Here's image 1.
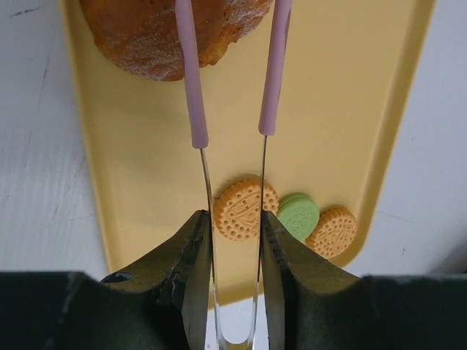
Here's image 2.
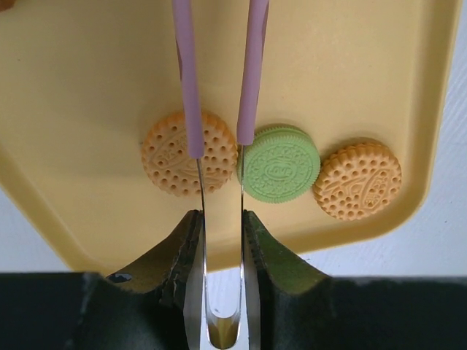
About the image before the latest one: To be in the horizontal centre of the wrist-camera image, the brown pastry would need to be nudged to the right.
